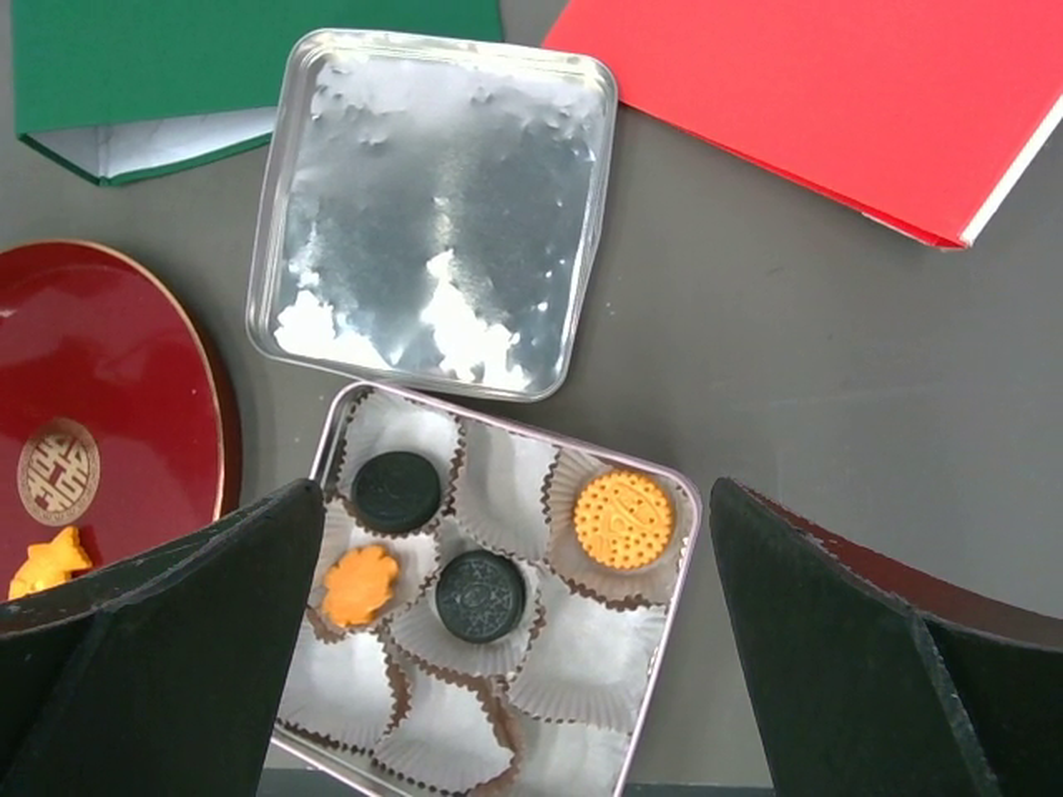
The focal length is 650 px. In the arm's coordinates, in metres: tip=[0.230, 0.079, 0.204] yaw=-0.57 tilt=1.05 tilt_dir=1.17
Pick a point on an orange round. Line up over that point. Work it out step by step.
Orange round: at (622, 515)
Going straight down, the gripper lands at: (619, 499)
Offset right in the picture ≈ 0.000 m
Offset up in the picture ≈ -0.007 m
Picture right, in the arm's axes = (cos(yaw), sin(yaw)) = (cos(-0.57), sin(-0.57)) = (0.842, -0.540)
Picture up, in the arm's axes = (-sin(yaw), cos(yaw)) = (0.540, 0.842)
Move = offset right * picture right + offset up * picture up = 0.000 * (0.842, -0.540) + (-0.007) * (0.540, 0.842) = (-0.004, -0.006) m
New position = tip + move = (0.230, 0.079) + (-0.004, -0.006) = (0.226, 0.073) m
Length of the move = sqrt((-0.004)^2 + (-0.006)^2) = 0.007 m
Lined up before the move (within 0.02 m)? 0.007 < 0.02, so yes
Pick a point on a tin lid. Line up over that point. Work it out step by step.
Tin lid: at (434, 191)
Going straight down, the gripper lands at: (619, 499)
Offset right in the picture ≈ -0.098 m
Offset up in the picture ≈ 0.165 m
Picture right, in the arm's axes = (cos(yaw), sin(yaw)) = (cos(-0.57), sin(-0.57)) = (0.842, -0.540)
Picture up, in the arm's axes = (-sin(yaw), cos(yaw)) = (0.540, 0.842)
Move = offset right * picture right + offset up * picture up = -0.098 * (0.842, -0.540) + 0.165 * (0.540, 0.842) = (0.007, 0.192) m
New position = tip + move = (0.230, 0.079) + (0.007, 0.192) = (0.237, 0.271) m
Length of the move = sqrt(0.007^2 + 0.192^2) = 0.192 m
Lined up before the move (within 0.02 m)? 0.192 >= 0.02, so no
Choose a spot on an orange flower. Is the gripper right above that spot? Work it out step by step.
Orange flower: at (359, 580)
Going straight down, the gripper lands at: (619, 499)
Offset right in the picture ≈ -0.135 m
Offset up in the picture ≈ -0.041 m
Picture right, in the arm's axes = (cos(yaw), sin(yaw)) = (cos(-0.57), sin(-0.57)) = (0.842, -0.540)
Picture up, in the arm's axes = (-sin(yaw), cos(yaw)) = (0.540, 0.842)
Move = offset right * picture right + offset up * picture up = -0.135 * (0.842, -0.540) + (-0.041) * (0.540, 0.842) = (-0.136, 0.038) m
New position = tip + move = (0.230, 0.079) + (-0.136, 0.038) = (0.094, 0.117) m
Length of the move = sqrt((-0.136)^2 + 0.038^2) = 0.141 m
Lined up (within 0.02 m)? 0.141 >= 0.02, so no
